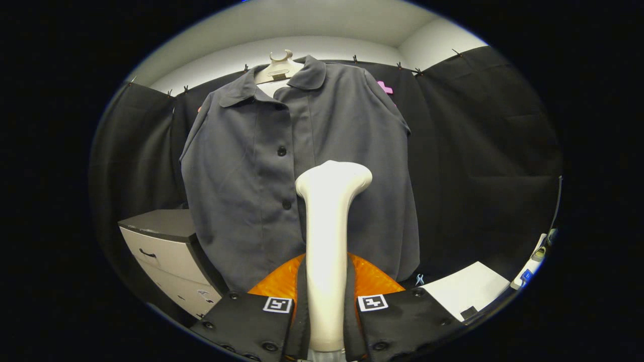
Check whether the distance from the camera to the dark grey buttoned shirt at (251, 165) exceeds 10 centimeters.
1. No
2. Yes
2
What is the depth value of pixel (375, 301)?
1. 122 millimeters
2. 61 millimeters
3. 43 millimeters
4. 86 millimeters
2
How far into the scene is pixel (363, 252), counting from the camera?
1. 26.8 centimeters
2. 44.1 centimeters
1
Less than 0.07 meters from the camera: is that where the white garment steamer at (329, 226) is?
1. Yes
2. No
2
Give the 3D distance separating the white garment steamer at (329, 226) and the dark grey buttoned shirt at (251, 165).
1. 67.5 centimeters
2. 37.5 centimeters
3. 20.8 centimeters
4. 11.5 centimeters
3
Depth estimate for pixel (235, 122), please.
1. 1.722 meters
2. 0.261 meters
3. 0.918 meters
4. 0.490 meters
2
